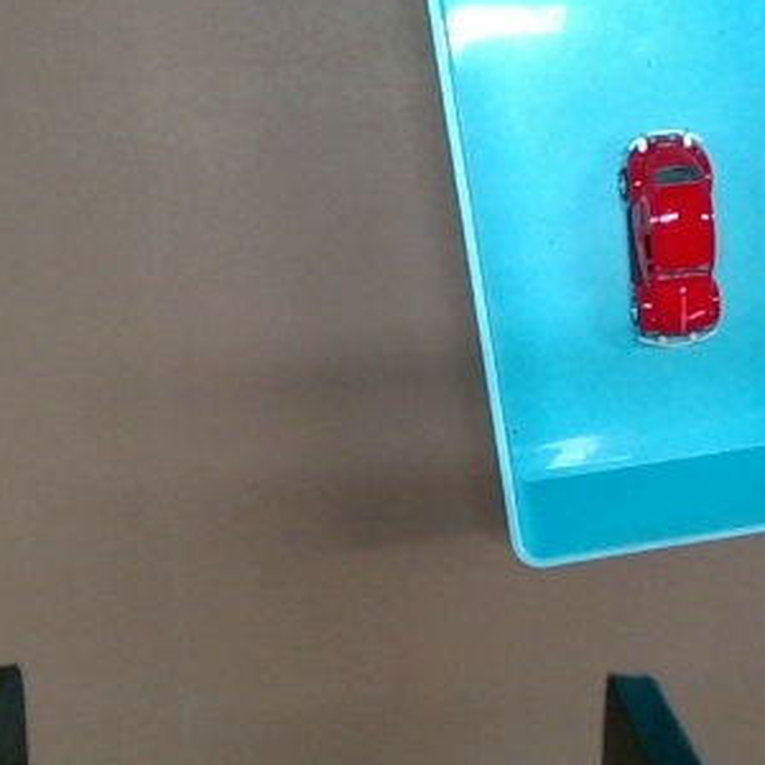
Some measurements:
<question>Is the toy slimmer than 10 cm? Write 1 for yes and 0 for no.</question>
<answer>1</answer>
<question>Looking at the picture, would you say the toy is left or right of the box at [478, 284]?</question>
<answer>right</answer>
